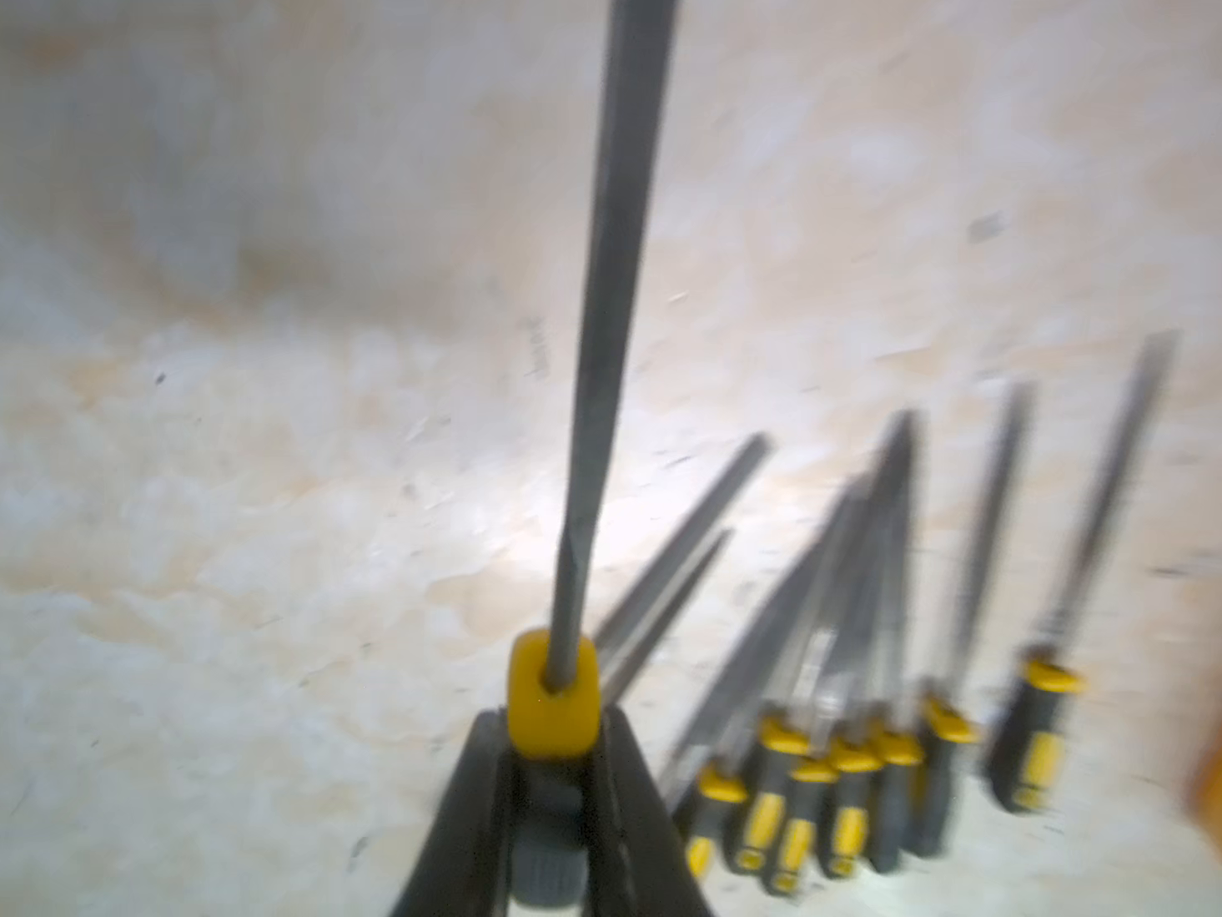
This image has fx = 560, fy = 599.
Operator: What's the distance to the black-and-yellow handle at column 1026, row 755 from the camera position?
Robot: 219 mm
Operator: How wide must the gripper open to fit around the black-and-yellow handle at column 1026, row 755?
Robot: 24 mm
